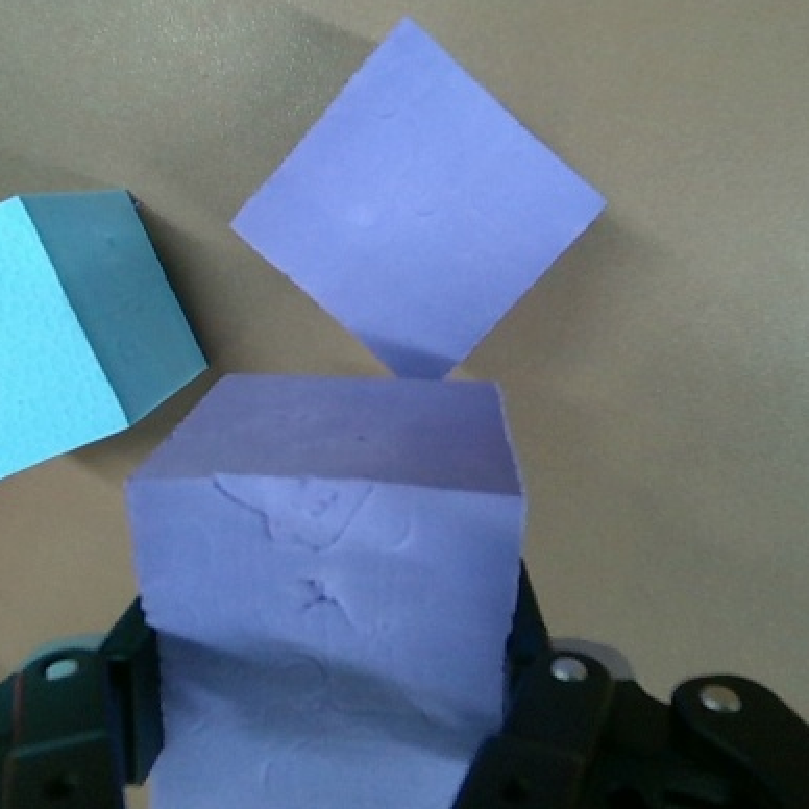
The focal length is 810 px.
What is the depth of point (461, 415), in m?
0.147
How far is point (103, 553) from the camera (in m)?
0.264
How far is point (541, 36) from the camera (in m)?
0.227
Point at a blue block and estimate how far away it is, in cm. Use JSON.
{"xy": [17, 338], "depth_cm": 19.0}
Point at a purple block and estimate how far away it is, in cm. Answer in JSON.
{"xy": [328, 526], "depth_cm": 12.0}
